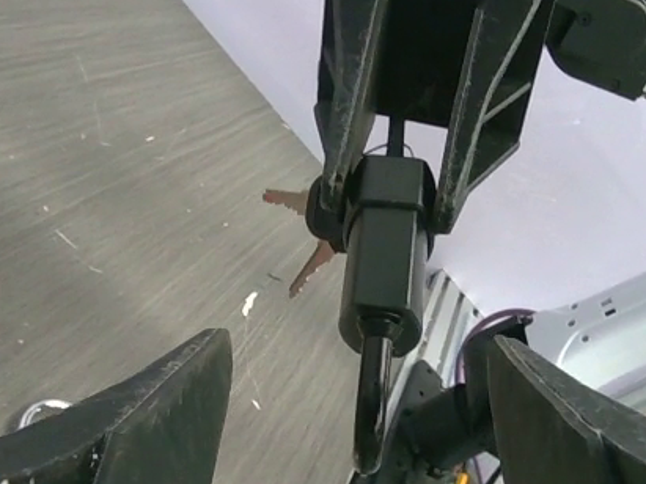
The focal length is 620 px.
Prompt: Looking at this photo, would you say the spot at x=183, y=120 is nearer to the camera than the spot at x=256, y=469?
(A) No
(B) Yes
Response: (A) No

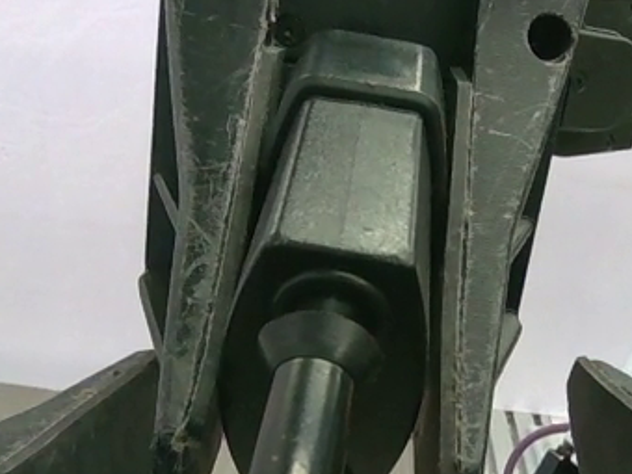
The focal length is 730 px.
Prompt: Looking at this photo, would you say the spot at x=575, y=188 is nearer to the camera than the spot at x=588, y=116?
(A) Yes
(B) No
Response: (B) No

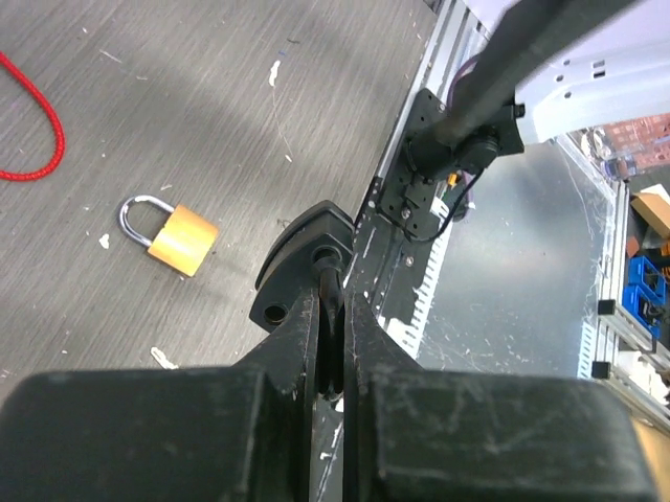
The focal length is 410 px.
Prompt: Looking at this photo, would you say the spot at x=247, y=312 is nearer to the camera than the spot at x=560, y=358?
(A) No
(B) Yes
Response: (B) Yes

